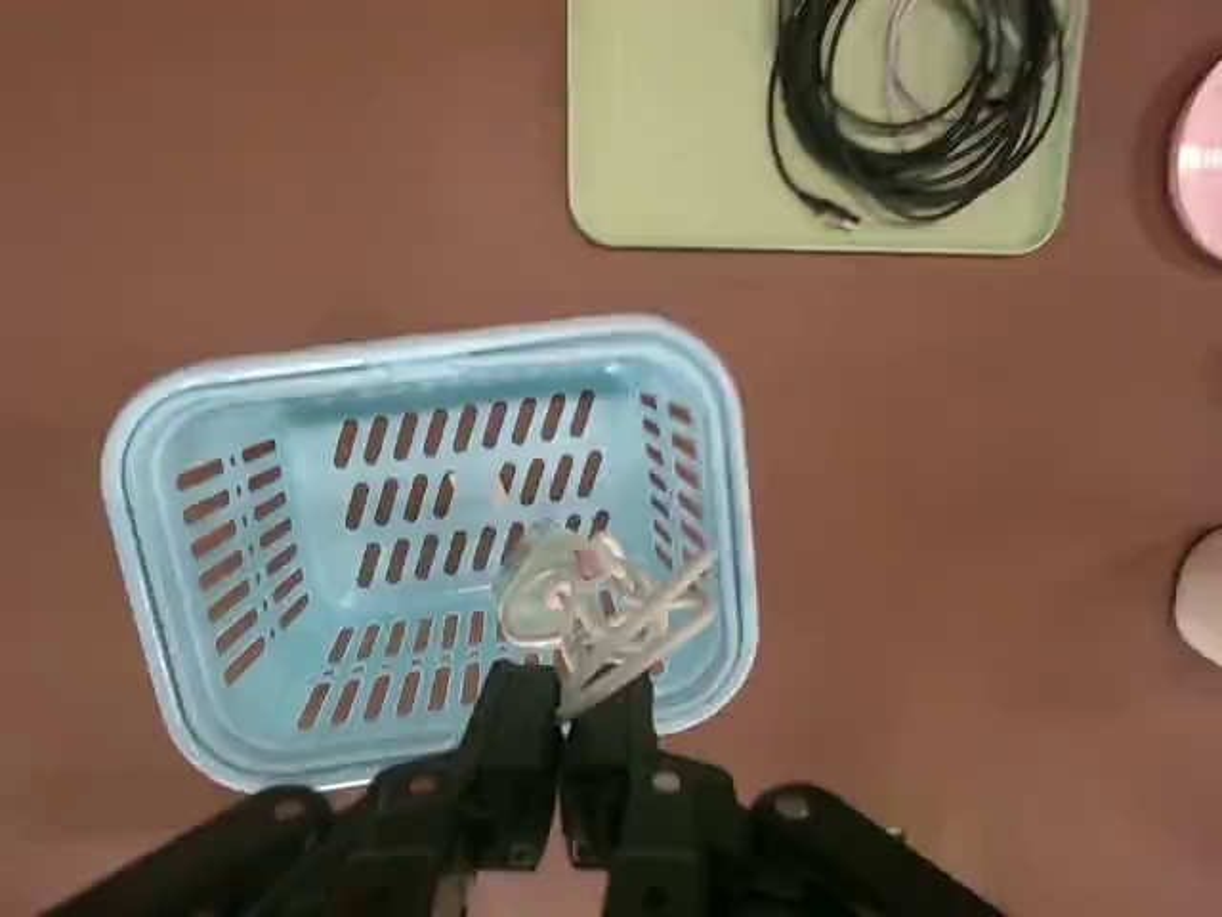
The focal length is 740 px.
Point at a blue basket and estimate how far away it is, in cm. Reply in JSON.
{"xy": [319, 507], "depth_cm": 54.8}
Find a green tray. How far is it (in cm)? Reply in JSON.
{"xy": [673, 170], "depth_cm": 53.1}
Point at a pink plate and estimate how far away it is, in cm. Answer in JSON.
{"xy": [1190, 191], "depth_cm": 56.9}
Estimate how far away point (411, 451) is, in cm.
55.1
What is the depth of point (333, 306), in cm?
52.3
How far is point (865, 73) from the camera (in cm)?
53.4
